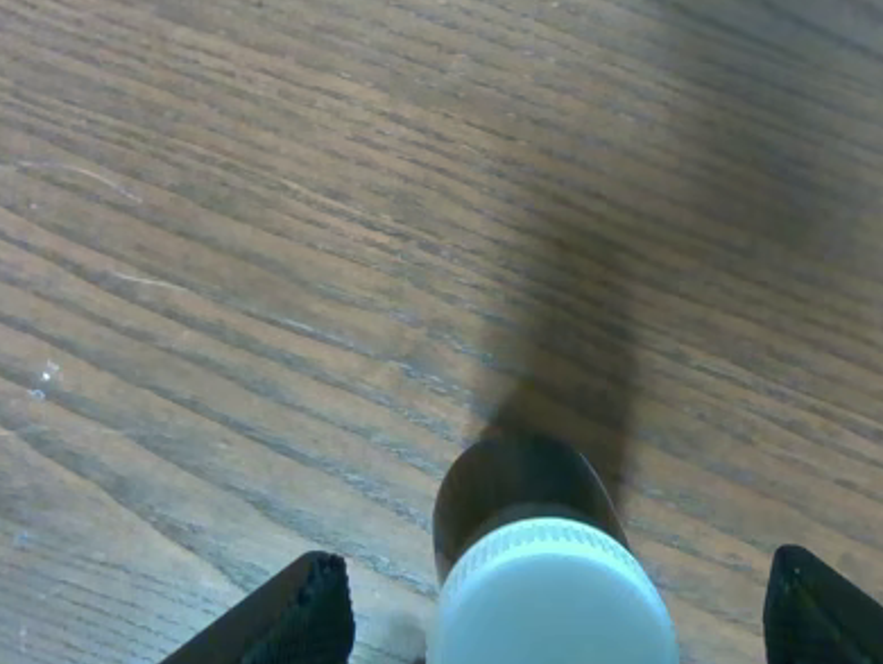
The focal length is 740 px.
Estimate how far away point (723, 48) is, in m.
0.213
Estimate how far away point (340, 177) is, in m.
0.204
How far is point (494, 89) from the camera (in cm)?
20.9
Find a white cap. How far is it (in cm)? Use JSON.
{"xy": [551, 640], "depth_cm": 8.3}
